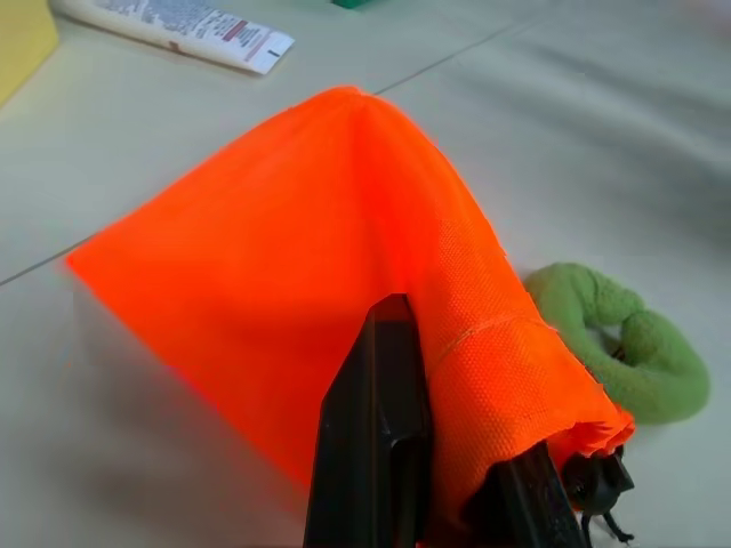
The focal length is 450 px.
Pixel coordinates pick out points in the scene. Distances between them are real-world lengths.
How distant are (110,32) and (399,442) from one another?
0.338 m

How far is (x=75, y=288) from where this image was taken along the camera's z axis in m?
0.168

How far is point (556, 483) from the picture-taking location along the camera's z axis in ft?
0.178

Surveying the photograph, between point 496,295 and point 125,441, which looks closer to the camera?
point 496,295

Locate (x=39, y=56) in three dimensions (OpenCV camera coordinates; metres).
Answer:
(-0.183, -0.124, 0.250)

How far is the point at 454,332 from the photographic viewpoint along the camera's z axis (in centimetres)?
6.8

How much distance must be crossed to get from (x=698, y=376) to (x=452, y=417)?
0.529ft

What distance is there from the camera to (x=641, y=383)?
0.166m

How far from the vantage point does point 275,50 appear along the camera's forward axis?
0.295 metres

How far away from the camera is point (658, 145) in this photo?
33.6 centimetres

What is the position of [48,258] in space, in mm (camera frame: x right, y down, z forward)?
(-125, -7, 175)

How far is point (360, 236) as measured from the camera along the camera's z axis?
13.2 centimetres

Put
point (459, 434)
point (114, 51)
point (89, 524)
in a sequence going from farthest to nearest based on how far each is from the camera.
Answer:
point (114, 51) → point (89, 524) → point (459, 434)

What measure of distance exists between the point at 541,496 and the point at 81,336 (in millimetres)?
160

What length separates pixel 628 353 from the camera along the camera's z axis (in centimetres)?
18.3

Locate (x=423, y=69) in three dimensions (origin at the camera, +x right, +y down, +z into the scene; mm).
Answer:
(44, -160, 346)

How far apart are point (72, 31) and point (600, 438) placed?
35.9 cm

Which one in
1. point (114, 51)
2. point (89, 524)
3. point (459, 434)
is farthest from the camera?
point (114, 51)

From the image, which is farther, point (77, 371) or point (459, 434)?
point (77, 371)

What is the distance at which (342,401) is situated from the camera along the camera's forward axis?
0.065 m

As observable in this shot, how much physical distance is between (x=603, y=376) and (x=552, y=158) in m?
0.174

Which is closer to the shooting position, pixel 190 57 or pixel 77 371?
pixel 77 371
